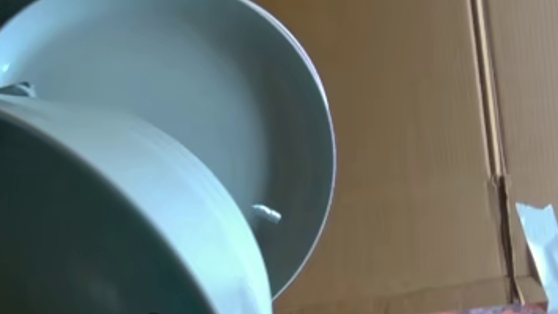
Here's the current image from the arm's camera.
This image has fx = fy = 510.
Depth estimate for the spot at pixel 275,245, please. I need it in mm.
Around 281 mm.
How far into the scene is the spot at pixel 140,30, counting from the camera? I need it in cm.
Around 27.1 cm.
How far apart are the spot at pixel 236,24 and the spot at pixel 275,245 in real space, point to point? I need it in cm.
Around 12.5 cm.
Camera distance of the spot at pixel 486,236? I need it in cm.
Around 85.0 cm.
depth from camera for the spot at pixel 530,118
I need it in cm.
Around 79.8 cm.
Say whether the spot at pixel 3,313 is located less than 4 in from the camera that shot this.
No.
